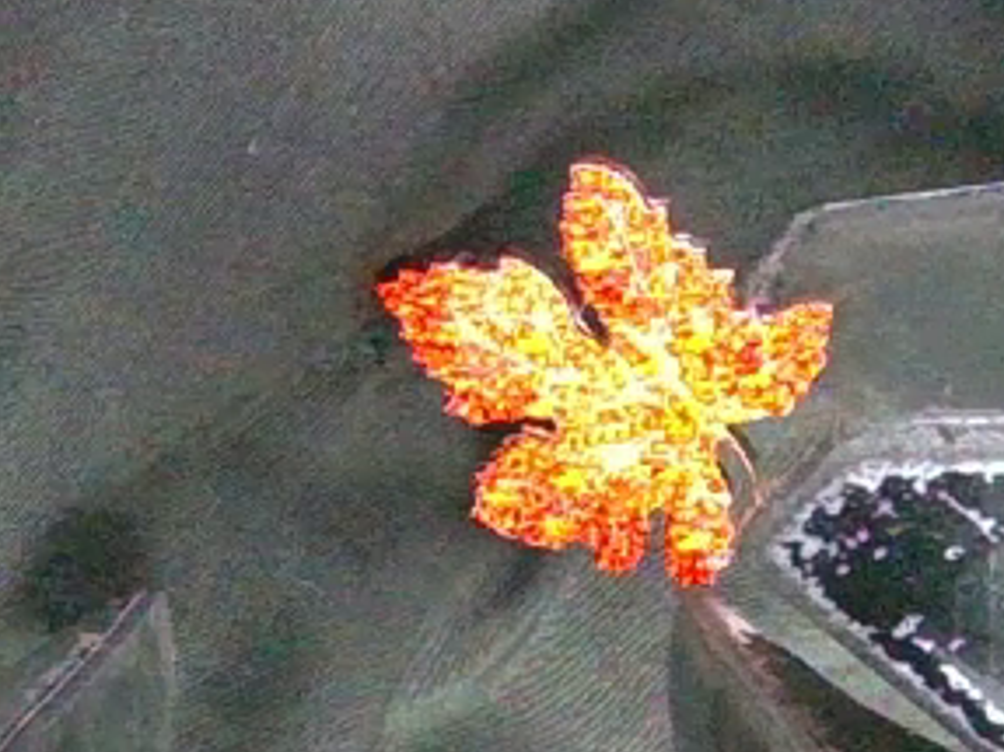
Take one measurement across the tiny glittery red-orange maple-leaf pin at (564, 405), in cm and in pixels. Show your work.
Real size ~ 3.8 cm
Opposite edges: (485, 527), (677, 234)
Apparent size = sqrt((677 - 485)**2 + (527 - 234)**2) = 350 px
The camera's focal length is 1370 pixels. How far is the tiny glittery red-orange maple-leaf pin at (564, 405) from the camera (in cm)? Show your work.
Distance = focal length * real size / apparent size = 1370 * 3.8 / 350 = 14.9 cm
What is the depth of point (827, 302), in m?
0.129
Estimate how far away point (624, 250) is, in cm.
13.9
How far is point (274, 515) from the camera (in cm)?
15.0
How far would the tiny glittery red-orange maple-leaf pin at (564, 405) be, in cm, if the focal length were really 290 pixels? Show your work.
Distance = focal length * real size / apparent size = 290 * 3.8 / 350 = 3.1 cm
